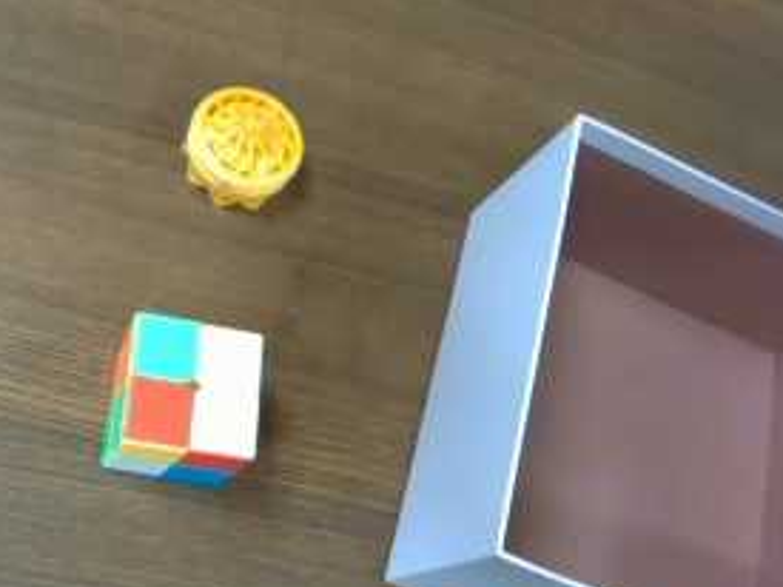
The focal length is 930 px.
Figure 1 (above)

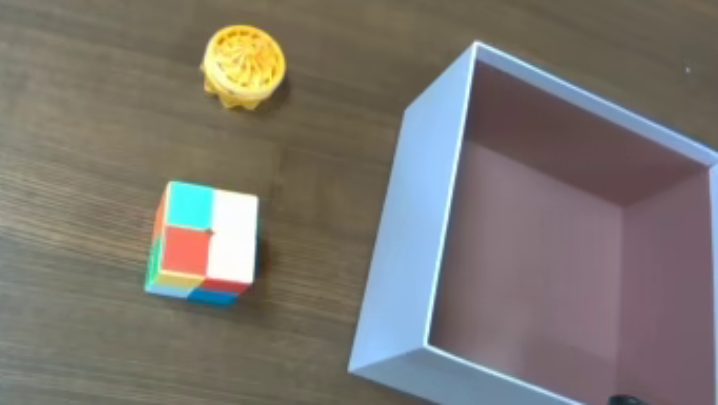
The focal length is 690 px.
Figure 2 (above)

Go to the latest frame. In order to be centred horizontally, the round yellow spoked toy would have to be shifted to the right.
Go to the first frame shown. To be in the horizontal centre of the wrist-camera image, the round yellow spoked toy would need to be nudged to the right.
